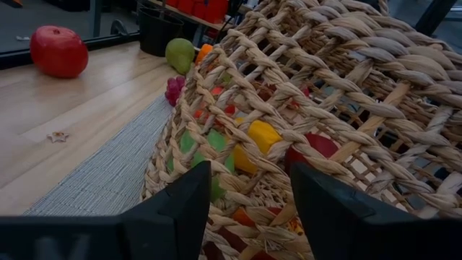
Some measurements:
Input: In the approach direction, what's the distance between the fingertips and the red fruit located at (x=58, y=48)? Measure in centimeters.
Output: About 29.1 cm
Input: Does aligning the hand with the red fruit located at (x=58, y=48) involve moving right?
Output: No
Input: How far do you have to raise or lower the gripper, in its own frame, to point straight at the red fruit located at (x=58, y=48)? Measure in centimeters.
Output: 5.3 cm up
